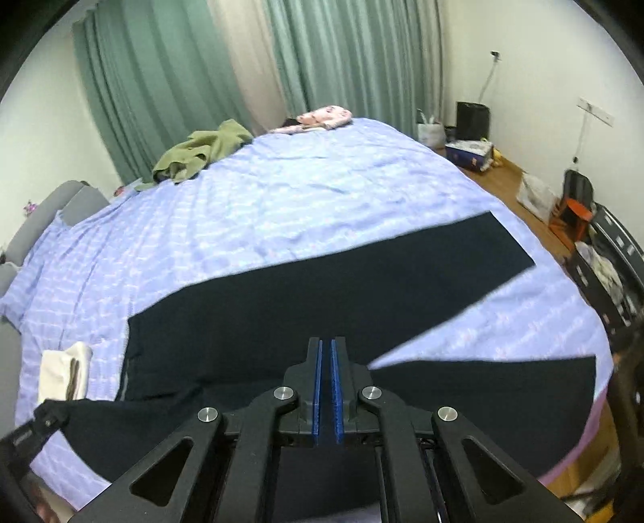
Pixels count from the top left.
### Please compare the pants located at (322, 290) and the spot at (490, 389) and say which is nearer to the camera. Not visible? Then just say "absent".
the spot at (490, 389)

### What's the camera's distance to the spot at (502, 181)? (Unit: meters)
1.575 metres

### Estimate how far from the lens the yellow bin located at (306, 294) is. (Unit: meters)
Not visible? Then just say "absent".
absent

